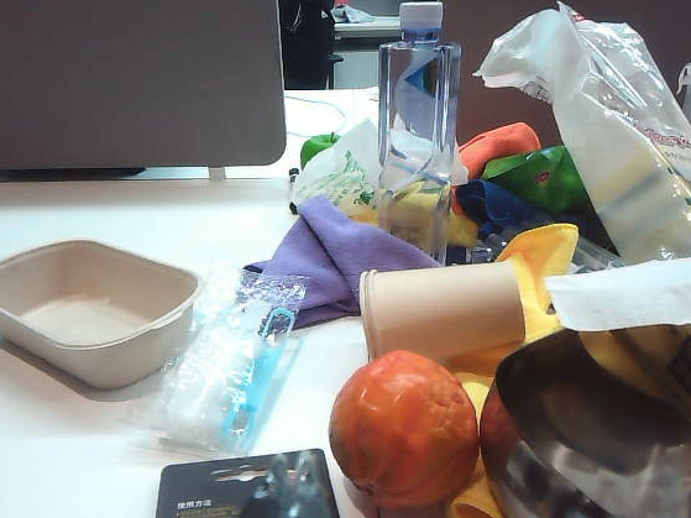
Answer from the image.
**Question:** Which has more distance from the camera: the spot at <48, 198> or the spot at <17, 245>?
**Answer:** the spot at <48, 198>

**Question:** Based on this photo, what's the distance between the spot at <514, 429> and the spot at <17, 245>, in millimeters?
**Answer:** 538 millimeters

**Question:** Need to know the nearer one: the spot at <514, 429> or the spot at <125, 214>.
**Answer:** the spot at <514, 429>

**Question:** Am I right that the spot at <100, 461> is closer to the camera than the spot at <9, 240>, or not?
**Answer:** yes

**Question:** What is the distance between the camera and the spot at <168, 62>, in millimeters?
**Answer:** 686 millimeters

